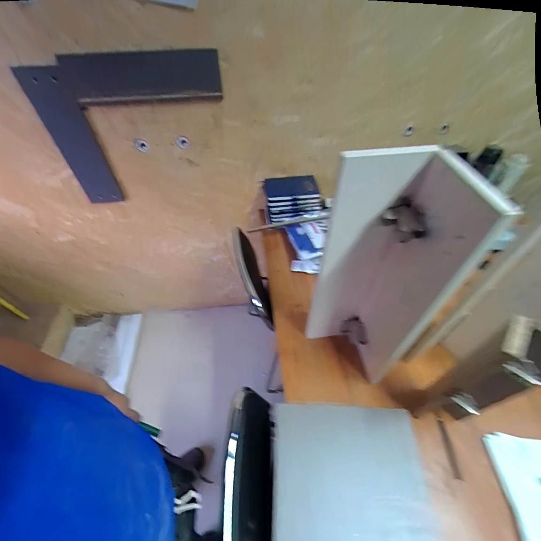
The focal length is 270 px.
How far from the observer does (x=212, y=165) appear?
103.6cm

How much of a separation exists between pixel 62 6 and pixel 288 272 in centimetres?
85.0

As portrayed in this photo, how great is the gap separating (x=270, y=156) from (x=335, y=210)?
649mm

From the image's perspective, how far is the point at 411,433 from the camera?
0.651m

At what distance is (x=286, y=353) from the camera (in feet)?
2.733

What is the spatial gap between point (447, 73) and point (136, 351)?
197.3 cm

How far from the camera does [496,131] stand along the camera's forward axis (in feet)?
3.711

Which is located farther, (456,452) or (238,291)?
(238,291)

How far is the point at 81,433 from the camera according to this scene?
0.272 meters

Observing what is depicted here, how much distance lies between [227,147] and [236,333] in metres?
1.053

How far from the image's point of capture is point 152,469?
351 mm

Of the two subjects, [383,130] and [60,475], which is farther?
[383,130]

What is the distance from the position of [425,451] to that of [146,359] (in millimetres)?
1500

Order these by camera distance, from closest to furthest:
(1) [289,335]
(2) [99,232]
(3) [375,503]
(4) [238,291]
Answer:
1. (3) [375,503]
2. (1) [289,335]
3. (2) [99,232]
4. (4) [238,291]

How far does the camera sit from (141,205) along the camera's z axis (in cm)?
107.6

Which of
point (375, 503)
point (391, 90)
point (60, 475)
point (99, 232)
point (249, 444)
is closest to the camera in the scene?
point (60, 475)

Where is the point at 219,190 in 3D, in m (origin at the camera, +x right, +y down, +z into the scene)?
(-0.209, -0.328, 1.119)

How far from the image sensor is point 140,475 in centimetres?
32.4

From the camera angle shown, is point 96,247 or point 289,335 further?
point 96,247

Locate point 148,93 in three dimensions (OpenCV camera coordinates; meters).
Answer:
(-0.362, -0.525, 0.808)

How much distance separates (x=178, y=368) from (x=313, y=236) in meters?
1.211

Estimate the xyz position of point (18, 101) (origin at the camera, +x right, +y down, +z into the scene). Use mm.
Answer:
(-700, -468, 757)

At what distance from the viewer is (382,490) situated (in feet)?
1.943
